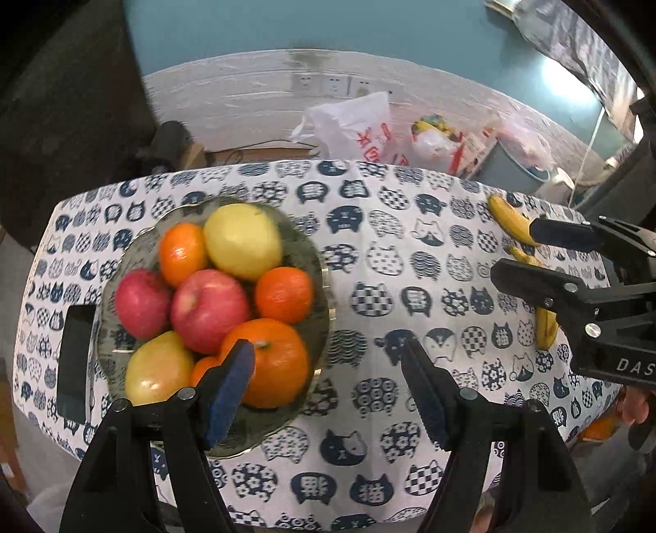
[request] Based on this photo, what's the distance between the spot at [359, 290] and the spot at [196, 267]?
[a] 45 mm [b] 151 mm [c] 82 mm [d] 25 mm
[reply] [b] 151 mm
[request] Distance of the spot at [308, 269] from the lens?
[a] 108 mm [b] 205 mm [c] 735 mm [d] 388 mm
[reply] [b] 205 mm
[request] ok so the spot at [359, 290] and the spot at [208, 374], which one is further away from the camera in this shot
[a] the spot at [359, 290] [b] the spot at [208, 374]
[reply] [a] the spot at [359, 290]
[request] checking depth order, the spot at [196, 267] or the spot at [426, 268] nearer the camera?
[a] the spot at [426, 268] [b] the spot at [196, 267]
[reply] [b] the spot at [196, 267]
